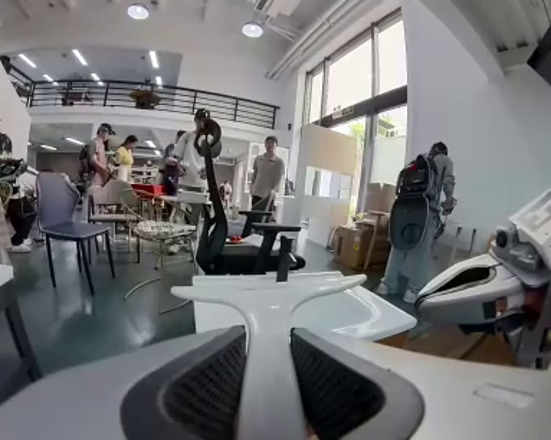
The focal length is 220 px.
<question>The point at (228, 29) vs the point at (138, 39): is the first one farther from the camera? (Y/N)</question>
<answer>Y</answer>
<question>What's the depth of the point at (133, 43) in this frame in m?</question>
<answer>approx. 4.40 meters</answer>
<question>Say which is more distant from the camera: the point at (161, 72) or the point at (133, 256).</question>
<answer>the point at (161, 72)</answer>
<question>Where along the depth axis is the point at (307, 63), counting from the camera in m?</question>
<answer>approx. 5.36 meters</answer>
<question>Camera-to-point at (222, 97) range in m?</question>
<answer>approx. 5.76 meters</answer>
